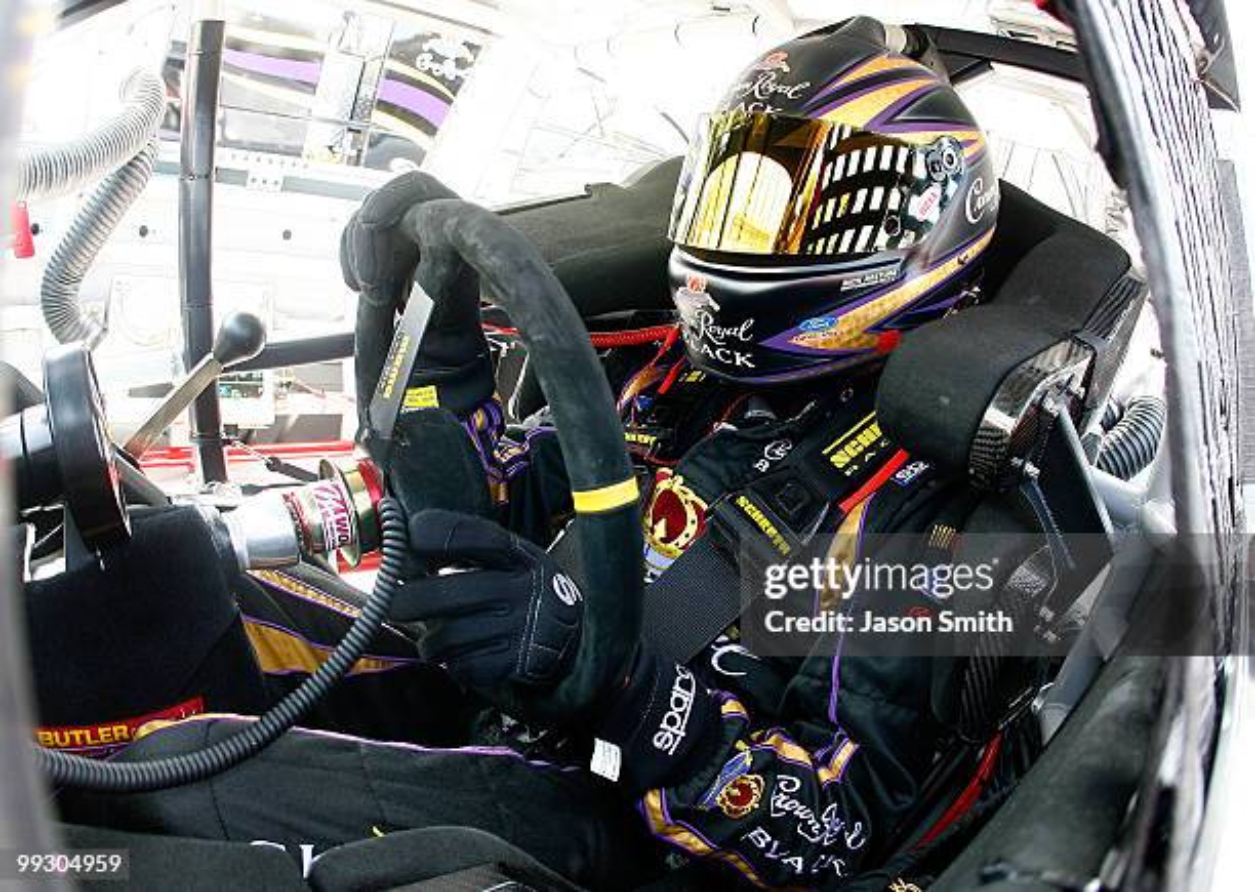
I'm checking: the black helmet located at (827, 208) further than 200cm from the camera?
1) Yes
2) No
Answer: 2)
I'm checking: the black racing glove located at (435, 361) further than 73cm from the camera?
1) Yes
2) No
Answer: 1)
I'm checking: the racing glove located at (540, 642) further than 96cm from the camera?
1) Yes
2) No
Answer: 1)
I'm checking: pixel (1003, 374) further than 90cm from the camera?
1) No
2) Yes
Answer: 2)
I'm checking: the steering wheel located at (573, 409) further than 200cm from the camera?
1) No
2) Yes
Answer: 1)
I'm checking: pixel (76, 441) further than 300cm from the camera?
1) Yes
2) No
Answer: 2)
